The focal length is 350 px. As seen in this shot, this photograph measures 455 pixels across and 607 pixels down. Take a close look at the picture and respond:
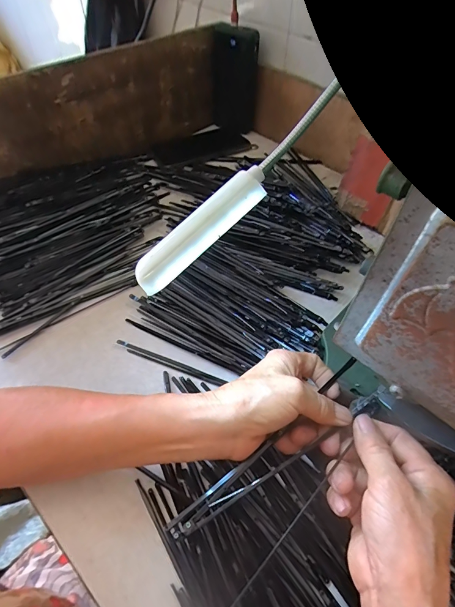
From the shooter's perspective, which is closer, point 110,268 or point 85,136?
point 110,268

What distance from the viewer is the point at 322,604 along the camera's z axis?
249mm

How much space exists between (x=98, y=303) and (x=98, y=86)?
1.042 feet

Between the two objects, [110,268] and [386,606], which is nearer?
[386,606]

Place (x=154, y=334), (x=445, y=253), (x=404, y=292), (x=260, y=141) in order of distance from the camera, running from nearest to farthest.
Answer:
(x=445, y=253)
(x=404, y=292)
(x=154, y=334)
(x=260, y=141)

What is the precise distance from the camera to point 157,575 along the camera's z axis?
255 millimetres

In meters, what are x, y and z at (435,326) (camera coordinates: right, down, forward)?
(0.089, 0.010, 0.149)

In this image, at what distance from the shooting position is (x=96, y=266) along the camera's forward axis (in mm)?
432

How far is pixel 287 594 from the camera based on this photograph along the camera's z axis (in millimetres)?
247

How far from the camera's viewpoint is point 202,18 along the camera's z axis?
0.620m

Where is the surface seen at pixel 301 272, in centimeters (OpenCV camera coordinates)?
(9.2, -3.8, 43.1)

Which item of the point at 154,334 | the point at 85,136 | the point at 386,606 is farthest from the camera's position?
the point at 85,136

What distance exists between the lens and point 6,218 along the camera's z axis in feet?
1.437

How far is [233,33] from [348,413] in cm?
57.8

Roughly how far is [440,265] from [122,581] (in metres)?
0.292

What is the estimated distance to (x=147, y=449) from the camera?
239mm

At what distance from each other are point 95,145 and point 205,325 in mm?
353

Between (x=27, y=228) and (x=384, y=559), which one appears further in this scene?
(x=27, y=228)

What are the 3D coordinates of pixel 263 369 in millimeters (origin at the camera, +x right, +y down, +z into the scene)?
(27, 49, 261)

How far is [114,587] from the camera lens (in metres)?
0.250

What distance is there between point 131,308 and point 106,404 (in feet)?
0.542

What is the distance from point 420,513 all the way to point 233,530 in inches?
5.41

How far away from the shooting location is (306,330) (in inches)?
14.57
